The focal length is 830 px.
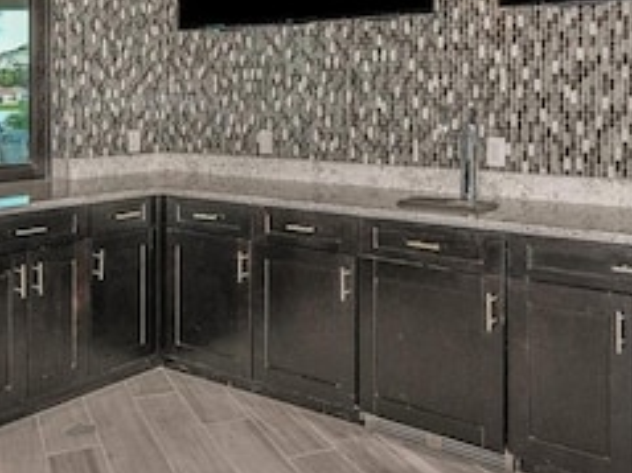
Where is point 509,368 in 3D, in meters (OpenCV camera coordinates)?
(0.68, 0.45, 3.05)

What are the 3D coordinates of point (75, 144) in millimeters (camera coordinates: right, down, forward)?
(-1267, -499, 4348)

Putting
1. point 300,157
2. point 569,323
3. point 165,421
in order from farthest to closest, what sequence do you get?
point 300,157 > point 165,421 > point 569,323

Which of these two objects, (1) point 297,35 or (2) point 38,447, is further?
(1) point 297,35

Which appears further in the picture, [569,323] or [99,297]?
[99,297]

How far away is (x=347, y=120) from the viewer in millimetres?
4018

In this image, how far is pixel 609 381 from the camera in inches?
111

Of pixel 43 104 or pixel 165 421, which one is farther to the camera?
pixel 43 104

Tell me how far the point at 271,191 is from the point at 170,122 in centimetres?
117

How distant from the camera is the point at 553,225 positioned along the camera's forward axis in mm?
2870

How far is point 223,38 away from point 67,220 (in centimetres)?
143

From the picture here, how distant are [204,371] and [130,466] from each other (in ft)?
3.04

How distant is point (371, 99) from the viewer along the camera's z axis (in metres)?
3.92

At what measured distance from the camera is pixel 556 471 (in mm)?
2987

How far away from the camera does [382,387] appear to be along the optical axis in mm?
3407

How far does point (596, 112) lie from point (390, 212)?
0.92 meters

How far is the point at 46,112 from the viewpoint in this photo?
4241 millimetres

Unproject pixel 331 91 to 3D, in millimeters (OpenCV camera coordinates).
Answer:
(79, -731, 4061)

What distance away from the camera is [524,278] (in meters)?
2.96

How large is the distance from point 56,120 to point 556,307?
269cm

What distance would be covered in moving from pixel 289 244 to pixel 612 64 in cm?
152

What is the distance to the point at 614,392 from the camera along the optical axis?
2.82 meters

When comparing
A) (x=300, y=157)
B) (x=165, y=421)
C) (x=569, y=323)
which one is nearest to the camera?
(x=569, y=323)
